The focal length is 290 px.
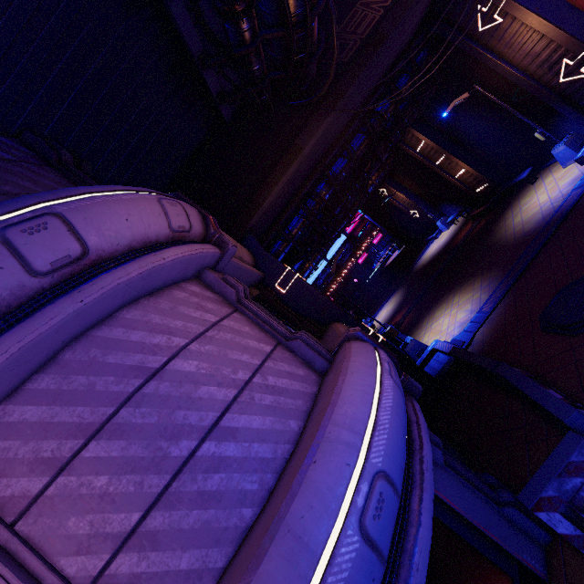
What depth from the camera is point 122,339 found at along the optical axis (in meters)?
3.81

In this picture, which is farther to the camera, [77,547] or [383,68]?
[383,68]

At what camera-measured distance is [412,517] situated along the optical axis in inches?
131

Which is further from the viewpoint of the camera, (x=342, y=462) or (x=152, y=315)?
(x=152, y=315)

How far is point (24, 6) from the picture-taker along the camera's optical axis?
504 centimetres

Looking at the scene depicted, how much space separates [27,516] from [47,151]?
6288mm

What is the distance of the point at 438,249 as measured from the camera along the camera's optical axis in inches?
962

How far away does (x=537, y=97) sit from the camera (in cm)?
1281

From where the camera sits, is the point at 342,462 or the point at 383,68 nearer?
the point at 342,462

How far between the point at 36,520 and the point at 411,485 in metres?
4.16

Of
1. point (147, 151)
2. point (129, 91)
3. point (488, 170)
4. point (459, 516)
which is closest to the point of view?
point (459, 516)

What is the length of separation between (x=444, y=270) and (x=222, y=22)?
1758 centimetres

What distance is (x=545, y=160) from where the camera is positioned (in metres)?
16.0

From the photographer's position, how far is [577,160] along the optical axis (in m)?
12.5

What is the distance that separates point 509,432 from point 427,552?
18.1 feet

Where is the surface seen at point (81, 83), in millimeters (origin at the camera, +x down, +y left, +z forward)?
(-4650, 4690, 6512)

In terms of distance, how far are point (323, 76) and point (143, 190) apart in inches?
370

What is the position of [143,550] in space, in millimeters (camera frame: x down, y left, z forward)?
(2654, 1521, 2996)

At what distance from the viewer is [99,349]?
364 centimetres

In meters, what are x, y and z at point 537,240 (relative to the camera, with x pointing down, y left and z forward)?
(-2.04, -9.72, 11.54)

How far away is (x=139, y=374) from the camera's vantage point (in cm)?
364

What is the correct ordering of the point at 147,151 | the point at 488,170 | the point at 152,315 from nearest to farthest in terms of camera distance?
the point at 152,315 < the point at 147,151 < the point at 488,170

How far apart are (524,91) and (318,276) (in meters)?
35.6
